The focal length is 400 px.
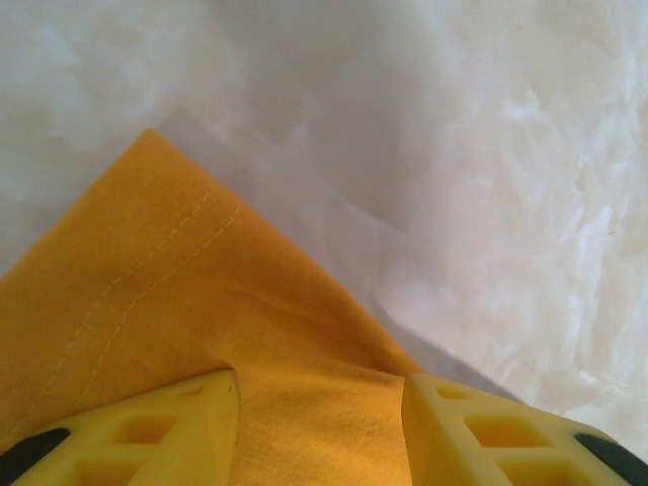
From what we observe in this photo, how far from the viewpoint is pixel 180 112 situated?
82mm

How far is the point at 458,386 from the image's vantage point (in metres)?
0.082

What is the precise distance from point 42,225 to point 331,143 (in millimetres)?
64

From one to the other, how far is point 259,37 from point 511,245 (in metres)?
0.101

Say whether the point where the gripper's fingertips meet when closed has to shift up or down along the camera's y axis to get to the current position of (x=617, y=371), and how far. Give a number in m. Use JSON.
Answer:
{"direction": "down", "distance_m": 0.022}

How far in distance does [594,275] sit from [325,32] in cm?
14.1

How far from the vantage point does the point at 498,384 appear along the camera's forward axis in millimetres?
141

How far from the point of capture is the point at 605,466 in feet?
0.184

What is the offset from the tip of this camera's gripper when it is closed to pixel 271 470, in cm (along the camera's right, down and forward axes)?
(-1.2, 2.1, 0.3)

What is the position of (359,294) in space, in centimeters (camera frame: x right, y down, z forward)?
(1.2, 1.3, 10.8)

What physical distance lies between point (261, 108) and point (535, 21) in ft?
0.311

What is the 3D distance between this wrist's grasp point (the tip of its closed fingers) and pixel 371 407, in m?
0.020

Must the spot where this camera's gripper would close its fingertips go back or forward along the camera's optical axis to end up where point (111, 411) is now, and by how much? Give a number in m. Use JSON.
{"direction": "back", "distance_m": 0.023}

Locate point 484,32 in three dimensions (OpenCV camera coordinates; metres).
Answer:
(0.048, -0.062, 0.114)

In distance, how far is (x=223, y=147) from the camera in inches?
3.42

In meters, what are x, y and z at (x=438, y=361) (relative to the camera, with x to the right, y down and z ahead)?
(0.039, 0.037, 0.126)

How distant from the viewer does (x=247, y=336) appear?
3.50 inches

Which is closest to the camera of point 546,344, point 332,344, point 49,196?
point 49,196

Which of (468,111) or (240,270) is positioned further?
(468,111)

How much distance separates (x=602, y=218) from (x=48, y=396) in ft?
0.605

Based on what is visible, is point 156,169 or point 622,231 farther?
point 622,231

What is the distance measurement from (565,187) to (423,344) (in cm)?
7.8

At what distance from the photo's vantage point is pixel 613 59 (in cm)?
14.1

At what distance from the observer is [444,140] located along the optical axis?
0.113 metres

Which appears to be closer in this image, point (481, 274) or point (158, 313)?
point (158, 313)

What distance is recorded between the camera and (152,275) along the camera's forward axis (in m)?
0.078

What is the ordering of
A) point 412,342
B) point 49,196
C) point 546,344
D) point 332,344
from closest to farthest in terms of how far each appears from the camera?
point 49,196
point 332,344
point 412,342
point 546,344
